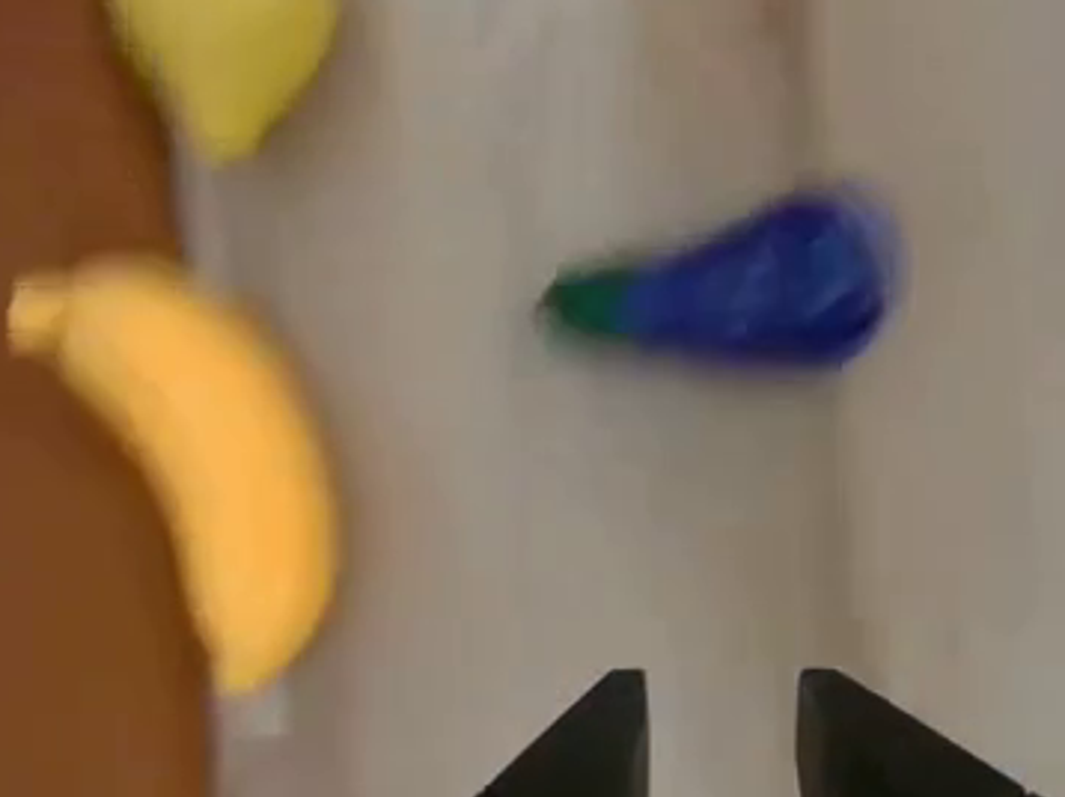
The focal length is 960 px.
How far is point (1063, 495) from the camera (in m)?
0.23
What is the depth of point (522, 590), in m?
0.23
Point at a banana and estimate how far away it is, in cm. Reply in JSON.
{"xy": [159, 355], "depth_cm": 20.1}
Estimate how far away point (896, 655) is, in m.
0.23
